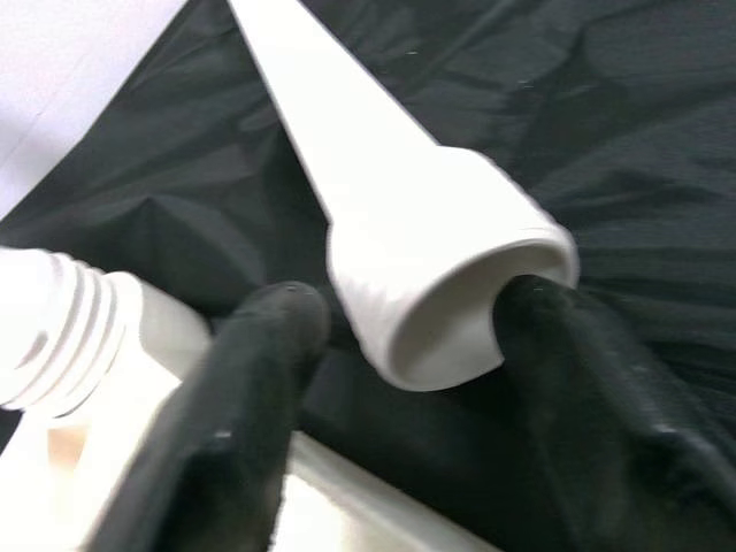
**Camera distance of the surface at [393, 493]?**
100 mm or so.

**Camera distance of the surface at [521, 389]?**
91 mm or so.

**Camera distance of the surface at [434, 266]?**
82 mm or so.

